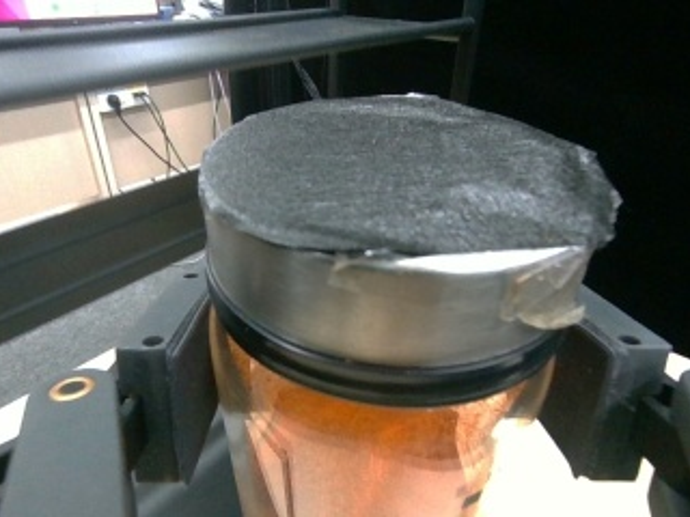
Question: How far does the spot at (160, 93) lie from the point of view of this shot? Tell me briefly.
Answer: Roughly 1.59 m.

Question: How far does the spot at (169, 427) lie from the point of view of this shot? Tell me briefly.
Answer: Roughly 0.07 m.

Question: How far does the spot at (186, 93) lie from the point of view of this shot? Tell me briefly.
Answer: Roughly 1.66 m.

Question: How far does the spot at (652, 416) lie from the point of view of this shot? Tell me briefly.
Answer: Roughly 0.07 m.

Question: How far does the spot at (59, 164) lie from the point of view of this shot? Tell me briefly.
Answer: Roughly 1.40 m.

Question: How far does the spot at (91, 182) lie from the point of view of this shot? Tell me briefly.
Answer: Roughly 1.49 m.

